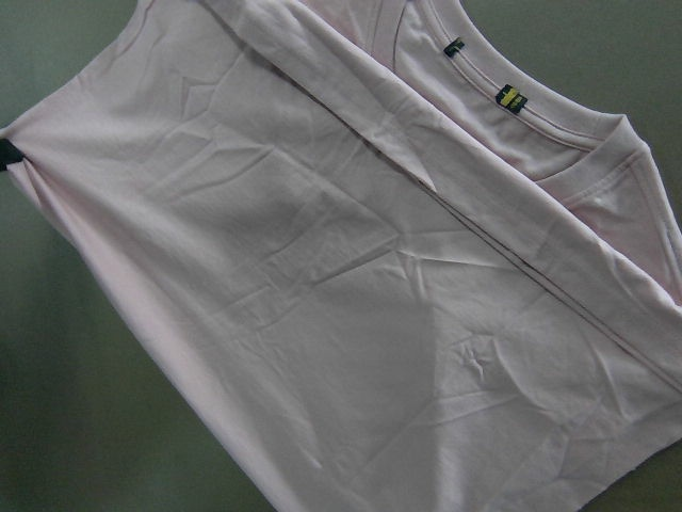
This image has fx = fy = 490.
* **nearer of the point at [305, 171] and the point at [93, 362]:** point at [305, 171]
